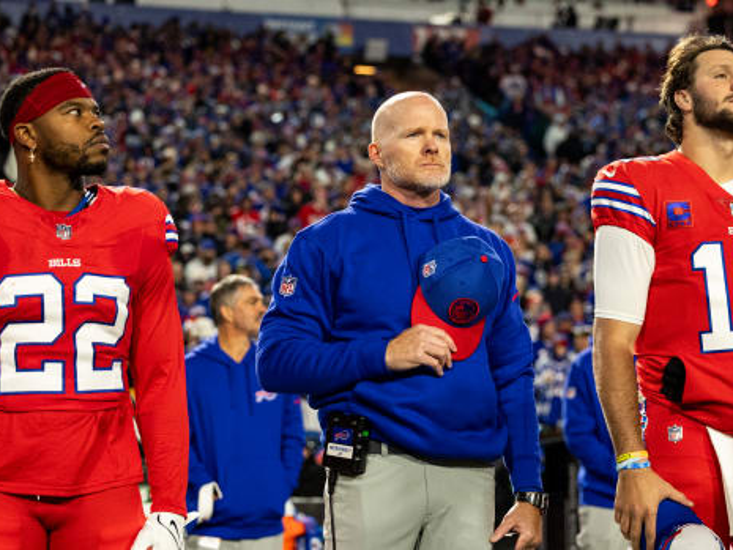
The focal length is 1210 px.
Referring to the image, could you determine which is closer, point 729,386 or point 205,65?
point 729,386

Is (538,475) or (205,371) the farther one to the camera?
(205,371)

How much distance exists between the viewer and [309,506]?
322 inches

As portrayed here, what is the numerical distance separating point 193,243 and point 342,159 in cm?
551

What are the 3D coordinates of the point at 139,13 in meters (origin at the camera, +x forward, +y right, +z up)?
(25.01, -4.67, 5.38)

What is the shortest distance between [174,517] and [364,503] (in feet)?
1.71

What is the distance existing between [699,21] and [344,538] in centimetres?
3236

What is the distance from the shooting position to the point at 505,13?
106 ft

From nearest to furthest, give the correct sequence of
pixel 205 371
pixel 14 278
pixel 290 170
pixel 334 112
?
1. pixel 14 278
2. pixel 205 371
3. pixel 290 170
4. pixel 334 112

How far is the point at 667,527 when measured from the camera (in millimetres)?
3116

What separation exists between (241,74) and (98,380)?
19902mm

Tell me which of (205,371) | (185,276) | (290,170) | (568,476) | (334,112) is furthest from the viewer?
(334,112)

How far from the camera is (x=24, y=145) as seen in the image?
11.2 feet

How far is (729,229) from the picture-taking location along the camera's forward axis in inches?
132

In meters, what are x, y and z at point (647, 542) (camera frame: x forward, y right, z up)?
(3.15, 0.73, -0.70)

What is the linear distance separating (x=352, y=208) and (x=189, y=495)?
8.58 ft

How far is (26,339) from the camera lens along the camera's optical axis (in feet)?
10.5

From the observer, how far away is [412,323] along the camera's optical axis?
3.34 meters

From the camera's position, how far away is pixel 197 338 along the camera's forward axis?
10179 millimetres

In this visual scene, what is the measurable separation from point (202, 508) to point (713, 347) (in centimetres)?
302

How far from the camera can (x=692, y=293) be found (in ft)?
10.9

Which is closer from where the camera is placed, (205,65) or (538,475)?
(538,475)

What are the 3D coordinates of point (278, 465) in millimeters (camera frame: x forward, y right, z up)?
(5912, -430, -930)
